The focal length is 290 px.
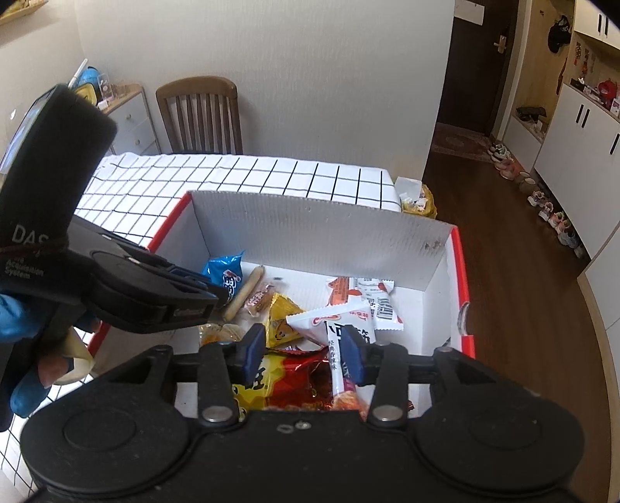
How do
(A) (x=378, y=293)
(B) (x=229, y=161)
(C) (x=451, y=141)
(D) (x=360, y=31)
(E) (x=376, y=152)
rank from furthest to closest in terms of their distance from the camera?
(C) (x=451, y=141) → (E) (x=376, y=152) → (D) (x=360, y=31) → (B) (x=229, y=161) → (A) (x=378, y=293)

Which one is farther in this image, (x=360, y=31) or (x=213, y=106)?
(x=213, y=106)

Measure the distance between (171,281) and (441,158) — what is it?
2.357 m

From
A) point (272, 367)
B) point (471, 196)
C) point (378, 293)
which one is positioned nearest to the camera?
point (272, 367)

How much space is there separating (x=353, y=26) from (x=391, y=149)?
22.03 inches

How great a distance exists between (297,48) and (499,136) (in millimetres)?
2369

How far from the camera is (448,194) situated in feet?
5.575

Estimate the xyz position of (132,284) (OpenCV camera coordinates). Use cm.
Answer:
(-7.0, 0.9, 10.3)

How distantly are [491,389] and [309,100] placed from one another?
1204 millimetres

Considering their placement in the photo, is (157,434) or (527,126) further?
(527,126)

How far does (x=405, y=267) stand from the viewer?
0.308 m

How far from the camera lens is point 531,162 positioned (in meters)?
1.734

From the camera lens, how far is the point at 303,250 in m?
0.325

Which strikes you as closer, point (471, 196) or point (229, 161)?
point (229, 161)

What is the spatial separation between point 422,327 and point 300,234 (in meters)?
0.172

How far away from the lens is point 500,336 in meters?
1.051

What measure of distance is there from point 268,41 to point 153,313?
1146mm

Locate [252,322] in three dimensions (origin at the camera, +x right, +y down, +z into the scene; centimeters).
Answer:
(-5.6, 6.3, 30.6)

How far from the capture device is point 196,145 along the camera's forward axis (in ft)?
4.011

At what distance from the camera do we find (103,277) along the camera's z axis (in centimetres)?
9.7

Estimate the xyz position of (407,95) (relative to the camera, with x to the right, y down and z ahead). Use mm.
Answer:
(407, -666, 950)

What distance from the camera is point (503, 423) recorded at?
4.5cm

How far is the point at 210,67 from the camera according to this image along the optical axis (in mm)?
948
